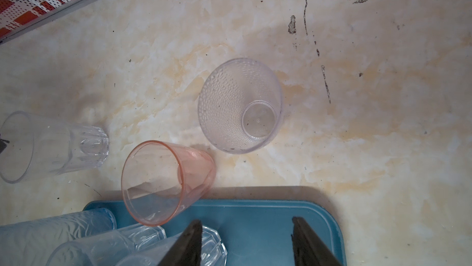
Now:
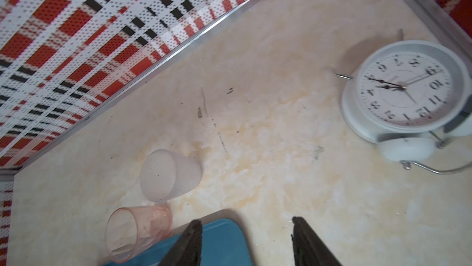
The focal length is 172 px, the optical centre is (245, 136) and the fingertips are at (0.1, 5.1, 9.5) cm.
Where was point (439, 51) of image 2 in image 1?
out of view
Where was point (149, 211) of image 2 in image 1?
[192, 156]
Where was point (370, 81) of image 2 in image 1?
out of view
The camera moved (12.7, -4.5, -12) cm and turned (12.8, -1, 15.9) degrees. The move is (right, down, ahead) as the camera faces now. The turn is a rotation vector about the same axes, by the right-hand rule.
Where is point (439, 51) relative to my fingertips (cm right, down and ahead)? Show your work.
In image 1: out of view, so can't triangulate
Depth ≈ 18.8 cm
Right of the camera ≈ 21.4 cm
Down from the camera ≈ -8.7 cm
Offset = (right, down, depth) - fingertips = (21.4, -8.7, 18.8) - (0.1, 5.1, 9.5) = (21.3, -13.8, 9.3) cm
Would closing now pinch that exact spot? no
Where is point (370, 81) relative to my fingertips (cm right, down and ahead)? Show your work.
In image 1: out of view, so can't triangulate
Depth ≈ 21.0 cm
Right of the camera ≈ 15.4 cm
Down from the camera ≈ -6.3 cm
Offset = (right, down, depth) - fingertips = (15.4, -6.3, 21.0) - (0.1, 5.1, 9.5) = (15.3, -11.4, 11.5) cm
Would closing now pinch that exact spot? no
